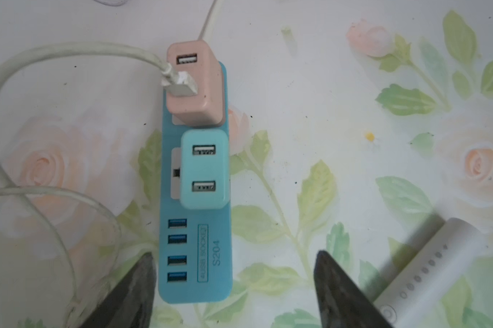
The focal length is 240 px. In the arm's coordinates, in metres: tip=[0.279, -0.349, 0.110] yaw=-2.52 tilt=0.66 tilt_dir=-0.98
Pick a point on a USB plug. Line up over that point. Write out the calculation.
USB plug: at (177, 88)
Going straight down, the gripper lands at: (236, 222)
Error right in the picture ≈ -0.030 m
Error up in the picture ≈ 0.075 m
Picture right, in the arm's axes = (cos(yaw), sin(yaw)) = (cos(-2.52), sin(-2.52)) = (-0.813, -0.582)
Picture up, in the arm's axes = (-sin(yaw), cos(yaw)) = (0.582, -0.813)
Move = error right * picture right + error up * picture up = -0.030 * (-0.813, -0.582) + 0.075 * (0.582, -0.813) = (0.068, -0.044) m
New position = tip + move = (0.279, -0.349) + (0.068, -0.044) = (0.347, -0.393) m
Distance to move = sqrt(0.068^2 + (-0.044)^2) = 0.081 m
Lined up to begin with (within 0.02 m)? 0.081 >= 0.02, so no
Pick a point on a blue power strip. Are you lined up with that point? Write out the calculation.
Blue power strip: at (221, 231)
Going straight down, the gripper lands at: (236, 222)
Error right in the picture ≈ -0.010 m
Error up in the picture ≈ 0.000 m
Picture right, in the arm's axes = (cos(yaw), sin(yaw)) = (cos(-2.52), sin(-2.52)) = (-0.813, -0.582)
Picture up, in the arm's axes = (-sin(yaw), cos(yaw)) = (0.582, -0.813)
Move = error right * picture right + error up * picture up = -0.010 * (-0.813, -0.582) + 0.000 * (0.582, -0.813) = (0.008, 0.006) m
New position = tip + move = (0.279, -0.349) + (0.008, 0.006) = (0.287, -0.343) m
Distance to move = sqrt(0.008^2 + 0.006^2) = 0.010 m
Lined up (within 0.02 m)? 0.010 < 0.02, so yes
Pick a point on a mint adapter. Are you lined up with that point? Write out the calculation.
Mint adapter: at (203, 169)
Going straight down, the gripper lands at: (236, 222)
Error right in the picture ≈ -0.018 m
Error up in the picture ≈ 0.037 m
Picture right, in the arm's axes = (cos(yaw), sin(yaw)) = (cos(-2.52), sin(-2.52)) = (-0.813, -0.582)
Picture up, in the arm's axes = (-sin(yaw), cos(yaw)) = (0.582, -0.813)
Move = error right * picture right + error up * picture up = -0.018 * (-0.813, -0.582) + 0.037 * (0.582, -0.813) = (0.036, -0.020) m
New position = tip + move = (0.279, -0.349) + (0.036, -0.020) = (0.315, -0.369) m
Distance to move = sqrt(0.036^2 + (-0.020)^2) = 0.041 m
Lined up (within 0.02 m)? 0.041 >= 0.02, so no
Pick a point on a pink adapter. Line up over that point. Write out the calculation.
Pink adapter: at (203, 104)
Going straight down, the gripper lands at: (236, 222)
Error right in the picture ≈ -0.018 m
Error up in the picture ≈ 0.069 m
Picture right, in the arm's axes = (cos(yaw), sin(yaw)) = (cos(-2.52), sin(-2.52)) = (-0.813, -0.582)
Picture up, in the arm's axes = (-sin(yaw), cos(yaw)) = (0.582, -0.813)
Move = error right * picture right + error up * picture up = -0.018 * (-0.813, -0.582) + 0.069 * (0.582, -0.813) = (0.055, -0.046) m
New position = tip + move = (0.279, -0.349) + (0.055, -0.046) = (0.334, -0.395) m
Distance to move = sqrt(0.055^2 + (-0.046)^2) = 0.072 m
Lined up to begin with (within 0.02 m)? 0.072 >= 0.02, so no
